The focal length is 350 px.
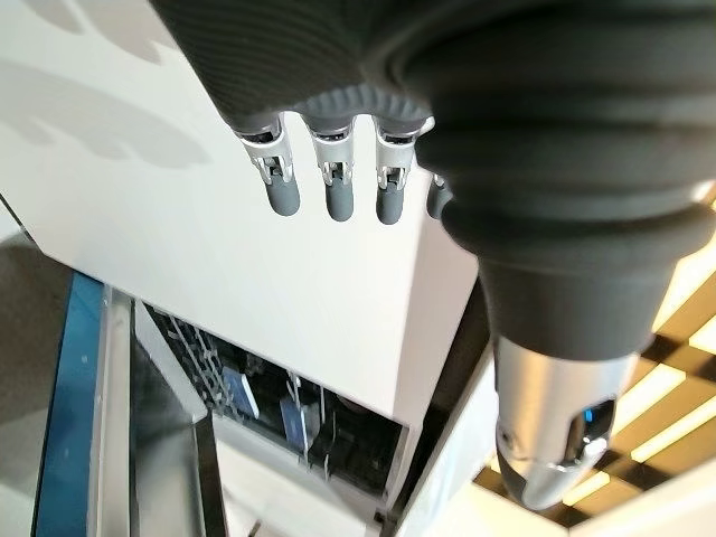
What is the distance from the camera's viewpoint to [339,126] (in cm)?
12.8

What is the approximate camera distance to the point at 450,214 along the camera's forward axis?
0.063 metres

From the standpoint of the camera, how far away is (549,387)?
0.065 meters

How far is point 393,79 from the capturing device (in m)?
0.059

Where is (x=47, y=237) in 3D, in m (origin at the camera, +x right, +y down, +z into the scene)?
(-0.439, -0.071, 0.483)

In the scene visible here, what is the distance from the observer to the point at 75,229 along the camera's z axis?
42.5cm

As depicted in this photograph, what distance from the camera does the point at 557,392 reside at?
6.5cm

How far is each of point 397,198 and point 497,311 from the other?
0.379ft

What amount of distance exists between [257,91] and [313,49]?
0.021 metres

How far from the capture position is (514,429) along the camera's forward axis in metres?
0.076

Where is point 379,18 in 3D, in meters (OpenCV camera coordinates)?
(0.002, -0.039, 0.050)

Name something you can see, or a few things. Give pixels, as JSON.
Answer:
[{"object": "open dishwasher", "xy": [281, 425]}]

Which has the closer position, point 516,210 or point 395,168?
point 516,210

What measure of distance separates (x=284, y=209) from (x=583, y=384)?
14.8 cm

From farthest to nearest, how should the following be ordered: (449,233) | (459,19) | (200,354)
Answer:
(200,354) → (449,233) → (459,19)

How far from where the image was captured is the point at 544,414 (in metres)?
0.069

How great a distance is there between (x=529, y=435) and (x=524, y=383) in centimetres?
1.5

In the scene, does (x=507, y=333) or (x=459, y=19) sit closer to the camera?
(x=459, y=19)
